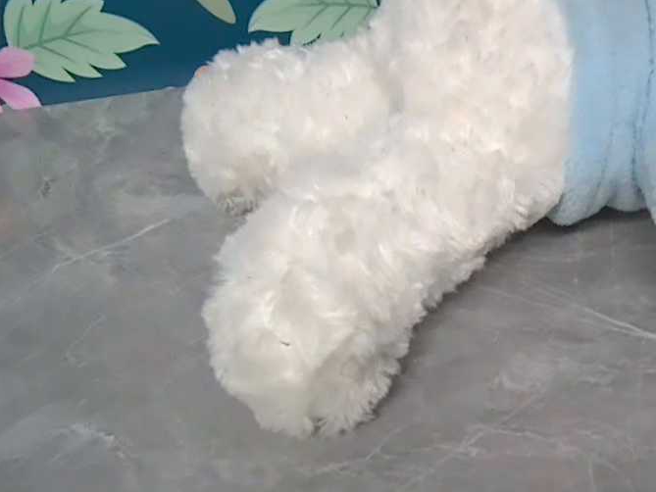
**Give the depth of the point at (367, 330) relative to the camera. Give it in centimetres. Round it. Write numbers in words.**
Twenty-one centimetres.

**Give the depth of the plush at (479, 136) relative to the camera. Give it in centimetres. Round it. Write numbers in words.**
Twenty-two centimetres.

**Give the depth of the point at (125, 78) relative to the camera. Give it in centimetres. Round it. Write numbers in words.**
Forty-four centimetres.

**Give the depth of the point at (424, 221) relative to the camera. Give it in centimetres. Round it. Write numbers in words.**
Twenty-one centimetres.

